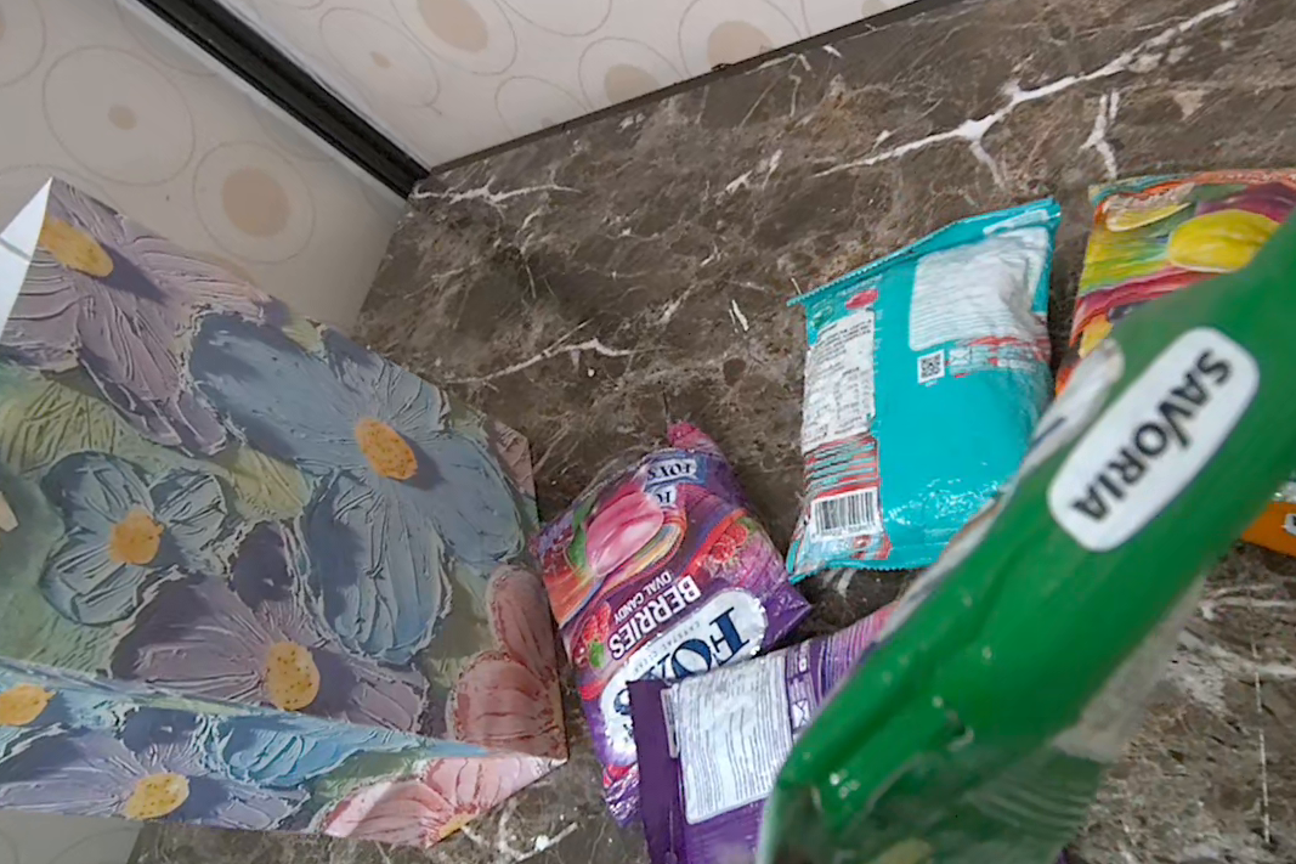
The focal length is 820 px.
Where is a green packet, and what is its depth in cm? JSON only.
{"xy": [995, 610], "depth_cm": 8.6}
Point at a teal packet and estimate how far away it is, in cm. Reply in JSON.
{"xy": [929, 327], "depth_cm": 35.1}
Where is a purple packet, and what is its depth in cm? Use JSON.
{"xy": [719, 727], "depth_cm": 34.0}
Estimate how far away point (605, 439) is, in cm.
50.7
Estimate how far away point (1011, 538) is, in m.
0.088
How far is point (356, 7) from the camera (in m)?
0.679
